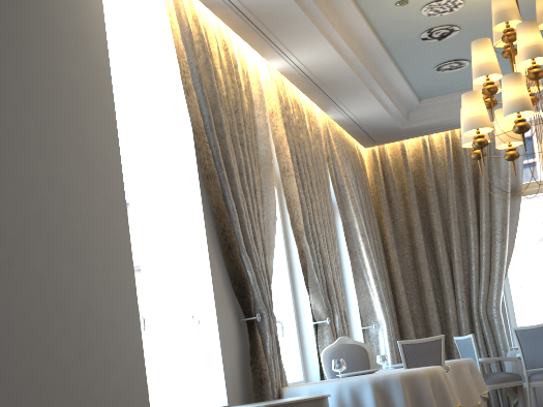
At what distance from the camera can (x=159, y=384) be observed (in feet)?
24.0

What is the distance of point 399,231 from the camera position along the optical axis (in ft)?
44.4

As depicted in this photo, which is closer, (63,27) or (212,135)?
(63,27)

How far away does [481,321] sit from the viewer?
12.7 meters

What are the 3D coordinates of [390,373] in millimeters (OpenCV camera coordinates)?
(946, 1354, 7255)

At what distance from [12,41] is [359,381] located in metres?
3.73

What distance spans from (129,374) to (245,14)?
12.1ft

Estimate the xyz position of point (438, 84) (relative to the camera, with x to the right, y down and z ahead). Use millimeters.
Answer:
(2140, -1532, 11836)

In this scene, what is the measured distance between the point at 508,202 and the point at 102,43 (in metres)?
8.05

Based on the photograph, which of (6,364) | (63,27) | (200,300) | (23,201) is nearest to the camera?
(6,364)

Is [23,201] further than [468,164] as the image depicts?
No

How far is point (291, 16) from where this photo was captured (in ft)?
27.0

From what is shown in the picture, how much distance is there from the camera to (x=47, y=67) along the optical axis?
542cm

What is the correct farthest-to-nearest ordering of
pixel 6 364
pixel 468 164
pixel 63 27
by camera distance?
pixel 468 164 → pixel 63 27 → pixel 6 364

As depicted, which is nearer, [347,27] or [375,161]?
[347,27]

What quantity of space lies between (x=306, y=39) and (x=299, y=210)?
71.3 inches

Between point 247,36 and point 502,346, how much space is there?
20.5 feet

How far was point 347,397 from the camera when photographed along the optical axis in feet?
23.4

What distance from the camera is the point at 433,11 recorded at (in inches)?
366

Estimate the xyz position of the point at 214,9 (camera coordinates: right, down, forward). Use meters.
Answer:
(-0.48, -1.65, 7.85)

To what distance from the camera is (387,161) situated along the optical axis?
1365 centimetres

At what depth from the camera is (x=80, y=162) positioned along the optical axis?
5582 mm

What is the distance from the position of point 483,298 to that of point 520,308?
23.0 ft
